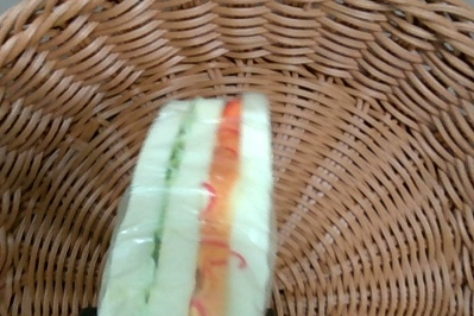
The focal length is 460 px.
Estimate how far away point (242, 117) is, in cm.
19.1
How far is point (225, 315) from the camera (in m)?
0.13
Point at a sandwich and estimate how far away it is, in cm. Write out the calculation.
Position in the image: (194, 283)
Edges: (104, 272), (270, 285)
Span in pixels = sqrt((270 - 104)^2 + (285 - 272)^2) = 167 px
Physical span: about 5.2 cm
Distance from the camera = focal length * physical span / span in pixels = 460 * 5.2 / 167 = 14.3 cm
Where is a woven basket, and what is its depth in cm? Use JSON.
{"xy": [390, 200], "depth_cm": 22.1}
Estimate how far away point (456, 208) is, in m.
0.22
